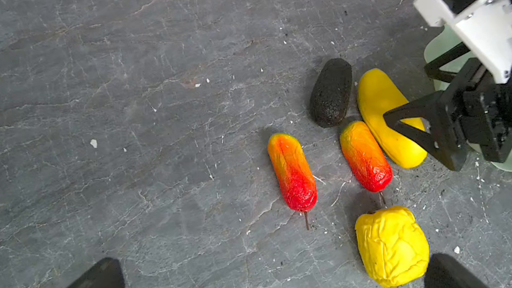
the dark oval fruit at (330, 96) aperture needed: 0.046 m
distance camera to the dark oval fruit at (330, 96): 0.379 m
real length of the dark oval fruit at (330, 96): 0.088 m
